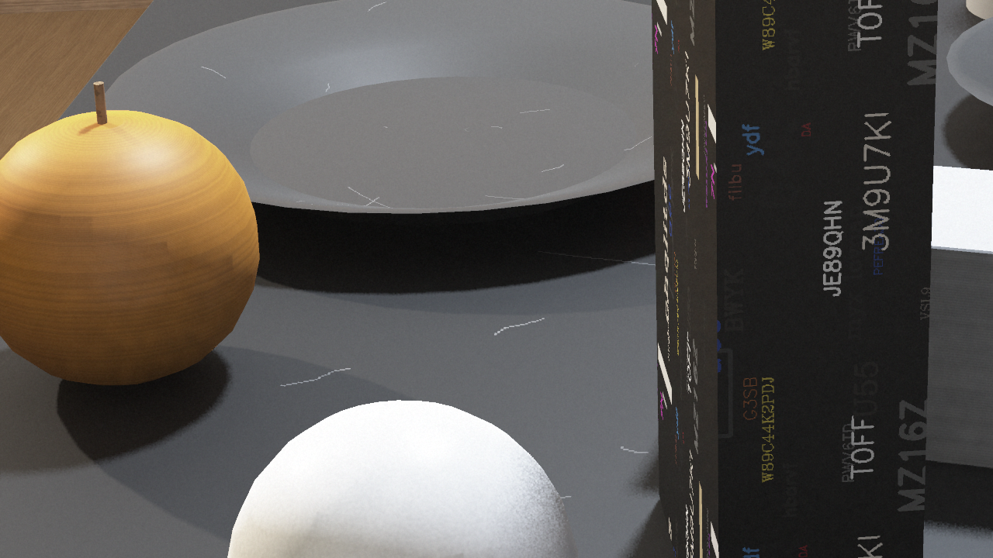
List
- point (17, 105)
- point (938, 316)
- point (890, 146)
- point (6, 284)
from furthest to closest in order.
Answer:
point (17, 105) → point (6, 284) → point (938, 316) → point (890, 146)

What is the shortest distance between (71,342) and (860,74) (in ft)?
0.808

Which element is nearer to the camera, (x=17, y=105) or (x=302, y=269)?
(x=302, y=269)

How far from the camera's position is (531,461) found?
51.0cm

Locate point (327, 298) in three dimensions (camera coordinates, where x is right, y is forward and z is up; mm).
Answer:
(-45, 726, -5)

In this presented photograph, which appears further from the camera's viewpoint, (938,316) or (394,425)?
(938,316)

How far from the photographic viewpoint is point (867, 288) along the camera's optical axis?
0.490 meters

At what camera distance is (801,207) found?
483mm

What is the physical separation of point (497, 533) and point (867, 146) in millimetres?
96

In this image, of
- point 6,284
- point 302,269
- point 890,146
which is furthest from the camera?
point 302,269

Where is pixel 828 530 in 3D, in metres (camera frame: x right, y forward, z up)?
(0.062, 0.509, -0.047)

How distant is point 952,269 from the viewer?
0.604 m

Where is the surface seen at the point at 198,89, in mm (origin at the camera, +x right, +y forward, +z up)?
(-93, 852, 59)

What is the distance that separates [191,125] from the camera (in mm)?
826

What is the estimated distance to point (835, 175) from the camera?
48.2cm

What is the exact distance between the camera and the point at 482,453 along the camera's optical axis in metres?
0.498

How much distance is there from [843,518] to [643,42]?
15.23 inches

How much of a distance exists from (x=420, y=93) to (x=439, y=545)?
0.399 meters

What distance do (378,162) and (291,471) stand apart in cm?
31.9

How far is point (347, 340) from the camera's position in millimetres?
700

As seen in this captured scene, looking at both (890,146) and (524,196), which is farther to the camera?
(524,196)

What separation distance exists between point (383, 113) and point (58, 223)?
223mm

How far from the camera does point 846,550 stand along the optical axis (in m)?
0.511
